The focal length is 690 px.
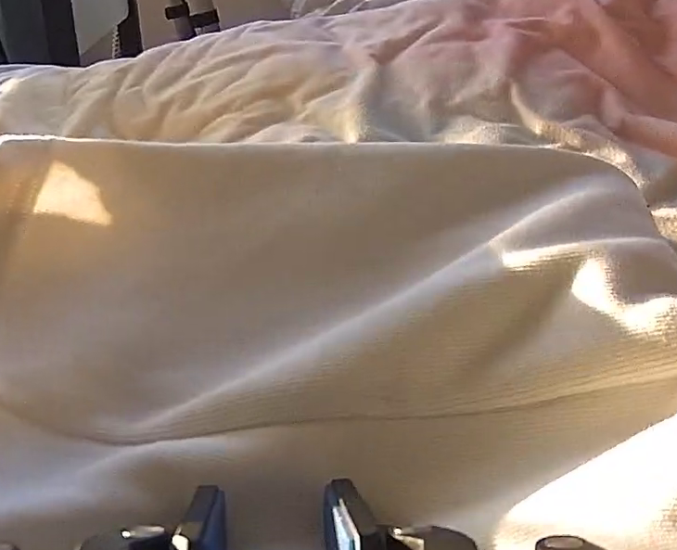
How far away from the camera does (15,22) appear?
60.73 inches

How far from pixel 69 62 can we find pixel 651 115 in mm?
826

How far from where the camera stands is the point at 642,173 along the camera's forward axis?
311 millimetres

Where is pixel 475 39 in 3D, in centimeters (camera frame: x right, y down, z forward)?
(9.3, -15.8, 43.9)

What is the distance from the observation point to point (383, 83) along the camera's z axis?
0.416 m

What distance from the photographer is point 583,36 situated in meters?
0.418

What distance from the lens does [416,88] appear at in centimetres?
40.1

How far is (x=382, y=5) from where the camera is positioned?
100.3 centimetres

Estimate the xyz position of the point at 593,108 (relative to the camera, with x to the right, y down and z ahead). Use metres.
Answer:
(0.144, -0.095, 0.364)

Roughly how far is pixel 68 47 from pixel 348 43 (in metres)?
0.611

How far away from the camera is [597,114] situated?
36.2 centimetres

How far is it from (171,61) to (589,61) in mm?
324

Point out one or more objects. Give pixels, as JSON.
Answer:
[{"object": "white sweater", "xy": [261, 287]}]

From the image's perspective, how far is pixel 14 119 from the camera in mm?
503
